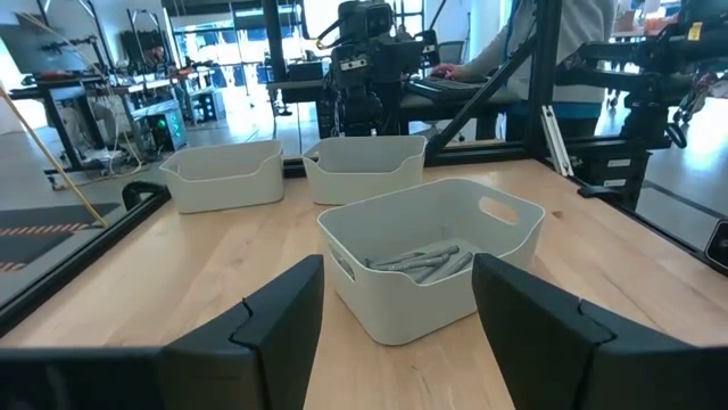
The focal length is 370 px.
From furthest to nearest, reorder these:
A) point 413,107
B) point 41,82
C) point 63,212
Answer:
point 41,82
point 63,212
point 413,107

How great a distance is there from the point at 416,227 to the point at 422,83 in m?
0.882

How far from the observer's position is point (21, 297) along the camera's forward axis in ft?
1.277

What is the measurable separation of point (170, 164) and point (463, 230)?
54.6 cm

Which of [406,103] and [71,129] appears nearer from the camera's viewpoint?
[406,103]

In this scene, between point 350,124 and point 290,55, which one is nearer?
point 350,124

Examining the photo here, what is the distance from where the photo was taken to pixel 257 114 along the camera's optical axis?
5324mm

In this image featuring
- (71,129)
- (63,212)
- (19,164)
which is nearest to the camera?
(63,212)

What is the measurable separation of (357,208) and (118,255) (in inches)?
13.76

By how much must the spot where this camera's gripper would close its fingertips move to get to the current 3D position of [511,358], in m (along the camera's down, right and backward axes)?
(0.016, 0.023, 0.025)

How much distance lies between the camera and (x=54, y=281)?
0.425 m

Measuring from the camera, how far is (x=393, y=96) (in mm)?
1095

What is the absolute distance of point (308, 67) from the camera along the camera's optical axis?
3.857ft

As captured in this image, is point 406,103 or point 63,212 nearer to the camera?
point 406,103

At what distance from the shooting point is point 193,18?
436.4 centimetres

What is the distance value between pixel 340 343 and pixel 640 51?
0.831 metres

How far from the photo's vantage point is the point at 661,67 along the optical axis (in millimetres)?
727

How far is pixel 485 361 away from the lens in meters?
0.291

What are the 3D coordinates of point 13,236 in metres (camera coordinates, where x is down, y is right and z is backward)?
(0.199, -2.534, -2.613)

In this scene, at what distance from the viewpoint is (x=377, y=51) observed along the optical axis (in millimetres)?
535

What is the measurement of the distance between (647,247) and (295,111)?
1.493 metres

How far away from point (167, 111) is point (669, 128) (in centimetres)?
517.1

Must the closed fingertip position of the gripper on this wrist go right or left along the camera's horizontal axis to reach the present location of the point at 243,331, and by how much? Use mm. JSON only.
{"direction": "left", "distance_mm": 31}

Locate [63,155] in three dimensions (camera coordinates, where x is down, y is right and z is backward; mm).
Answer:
(-597, -3423, -4104)

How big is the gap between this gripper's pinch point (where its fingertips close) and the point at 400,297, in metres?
0.185

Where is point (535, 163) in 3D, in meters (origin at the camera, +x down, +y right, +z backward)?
(-0.089, 0.334, -0.727)

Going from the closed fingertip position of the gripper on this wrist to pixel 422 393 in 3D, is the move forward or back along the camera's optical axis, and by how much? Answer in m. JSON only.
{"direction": "forward", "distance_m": 0.160}
